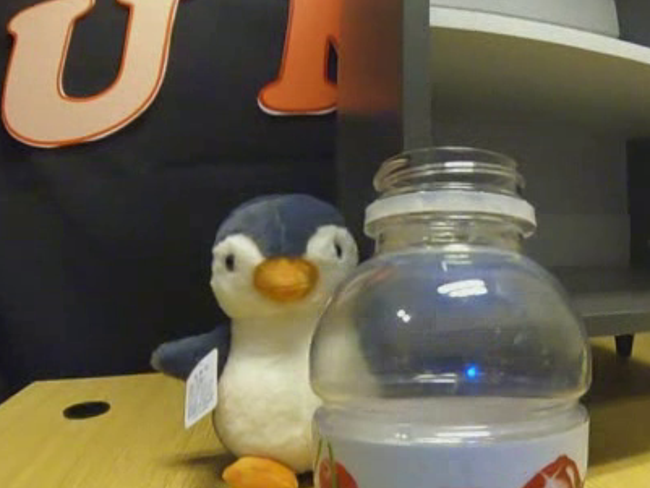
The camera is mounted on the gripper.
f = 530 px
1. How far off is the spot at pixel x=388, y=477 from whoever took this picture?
About 8.5 cm.
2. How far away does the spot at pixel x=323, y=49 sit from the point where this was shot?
About 69.3 cm.
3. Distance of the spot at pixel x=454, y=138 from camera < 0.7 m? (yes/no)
Yes.
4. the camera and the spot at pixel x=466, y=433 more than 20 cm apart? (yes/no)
No.
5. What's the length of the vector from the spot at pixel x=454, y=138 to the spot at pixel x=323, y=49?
About 29.1 cm.
